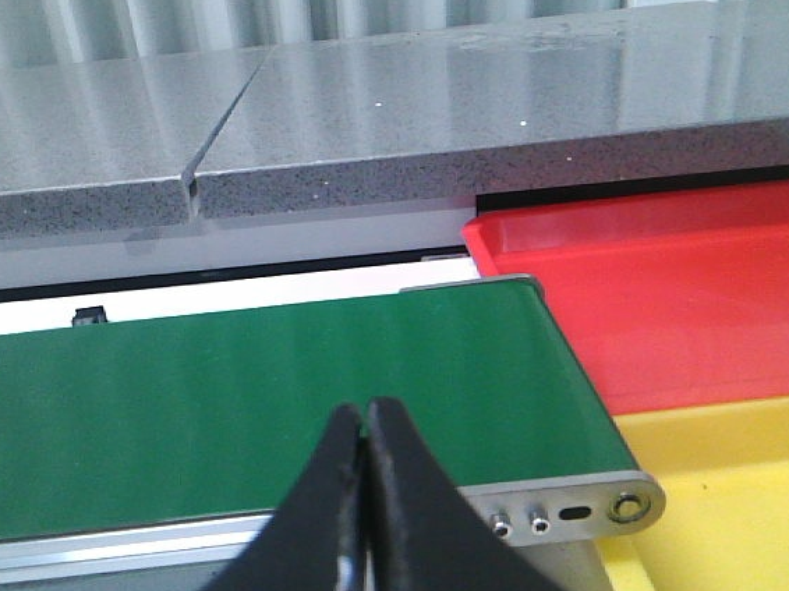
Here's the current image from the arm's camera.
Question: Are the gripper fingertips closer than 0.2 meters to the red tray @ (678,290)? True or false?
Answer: false

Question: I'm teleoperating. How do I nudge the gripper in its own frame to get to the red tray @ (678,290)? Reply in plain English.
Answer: The hand-frame displacement from the fingertips to the red tray @ (678,290) is 21.9 centimeters right, 11.5 centimeters down and 35.5 centimeters forward.

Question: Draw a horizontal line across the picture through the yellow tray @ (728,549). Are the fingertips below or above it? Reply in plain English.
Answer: The fingertips appear above the yellow tray @ (728,549) in the picture.

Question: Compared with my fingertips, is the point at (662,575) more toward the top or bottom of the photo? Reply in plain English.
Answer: The point at (662,575) is nearer the bottom of the photo than the fingertips.

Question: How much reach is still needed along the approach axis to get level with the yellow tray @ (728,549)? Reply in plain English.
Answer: Counting only the direction the gripper points, the yellow tray @ (728,549) is ahead of the jaw tips by 13.9 centimeters.

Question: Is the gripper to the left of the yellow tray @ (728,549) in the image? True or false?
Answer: true

